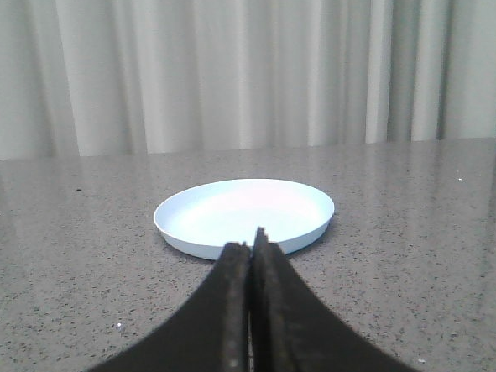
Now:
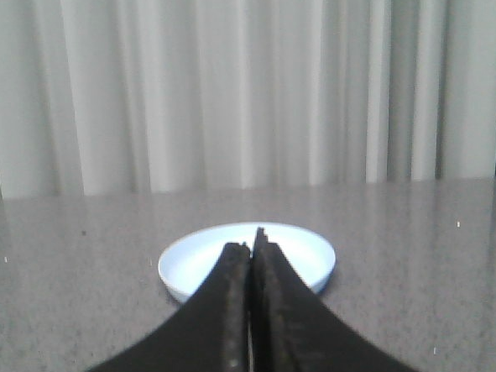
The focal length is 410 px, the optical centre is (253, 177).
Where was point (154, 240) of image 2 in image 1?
[150, 196]
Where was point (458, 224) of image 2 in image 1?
[460, 178]
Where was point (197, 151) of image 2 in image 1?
[194, 111]
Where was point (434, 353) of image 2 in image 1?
[434, 293]
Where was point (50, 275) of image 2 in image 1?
[45, 227]
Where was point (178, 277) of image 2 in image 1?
[174, 227]
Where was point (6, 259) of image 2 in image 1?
out of view
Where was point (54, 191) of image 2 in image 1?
[48, 153]
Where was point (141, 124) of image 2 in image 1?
[135, 83]
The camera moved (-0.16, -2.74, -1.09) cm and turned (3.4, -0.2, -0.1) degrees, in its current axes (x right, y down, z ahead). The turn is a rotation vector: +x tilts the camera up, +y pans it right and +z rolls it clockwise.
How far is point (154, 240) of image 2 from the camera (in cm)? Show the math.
Match in image 1: (150, 196)
Lens distortion: small
Corrected for the turn = (150, 196) rotated by (-3.4, 0.2, 0.1) degrees = (151, 220)
Shift in y = 220 - 240 = -20 px
Pixels from centre = 220 - 177 = 43 px
Depth = (focal length * move down - pixels from centre * move ahead) / shift = (410 * (-2.74) - 43 * (-1.09)) / (-20) = (-1123.4 - (-46.87)) / (-20) = -1076.53 / (-20) = 53.8 cm
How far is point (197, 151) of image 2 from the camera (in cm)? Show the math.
Match in image 1: (194, 111)
Lens distortion: small
Corrected for the turn = (194, 111) rotated by (-3.4, 0.2, 0.1) degrees = (196, 136)
Shift in y = 136 - 151 = -15 px
Pixels from centre = 136 - 177 = -41 px
Depth = (focal length * move down - pixels from centre * move ahead) / shift = (410 * (-2.74) - (-41) * (-1.09)) / (-15) = (-1123.4 - 44.69) / (-15) = -1168.09 / (-15) = 77.9 cm
